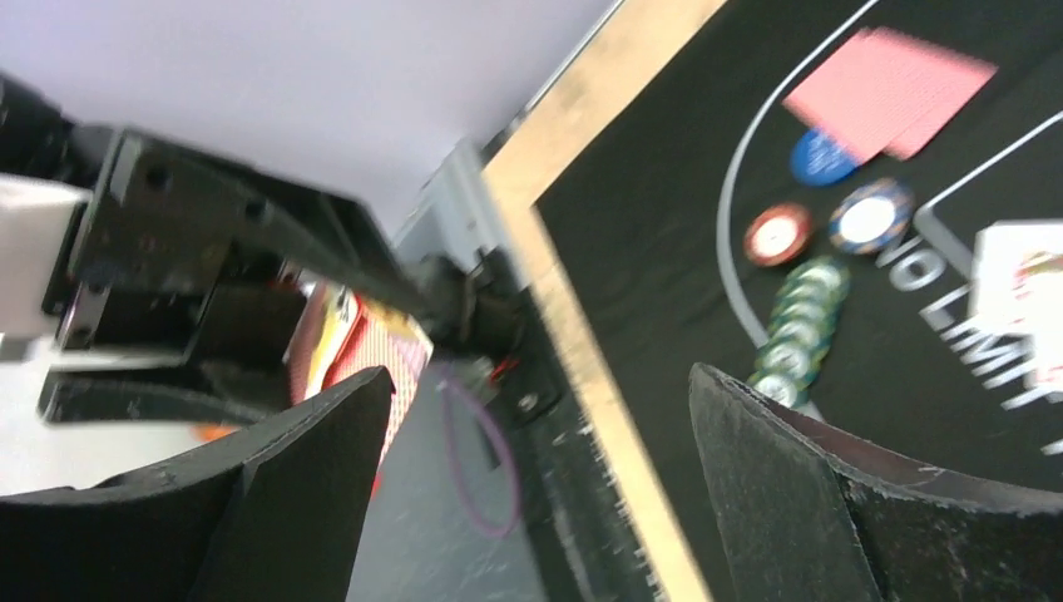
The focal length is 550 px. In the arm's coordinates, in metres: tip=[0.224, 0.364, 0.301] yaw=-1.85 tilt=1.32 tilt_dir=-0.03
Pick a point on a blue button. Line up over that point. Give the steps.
Blue button: at (821, 156)
Where the gripper would land: (855, 478)
Offset right in the image ≈ 0.031 m (measured parallel to the ground, though from here the point appears left of the landing spot)
Offset up in the image ≈ 0.219 m
Image right, in the arm's axes = (cos(yaw), sin(yaw)) = (cos(-1.85), sin(-1.85)) = (-0.276, -0.961)
Image up, in the arm's axes = (-sin(yaw), cos(yaw)) = (0.961, -0.276)
Move = offset right × image right + offset up × image up = 0.031 × (-0.276, -0.961) + 0.219 × (0.961, -0.276) = (0.202, -0.090) m
New position = tip + move = (0.224, 0.364) + (0.202, -0.090) = (0.426, 0.274) m
Length of the move = √(0.202² + (-0.090)²) = 0.221 m
Already lined up (within 0.02 m)? 0.221 ≥ 0.02, so no
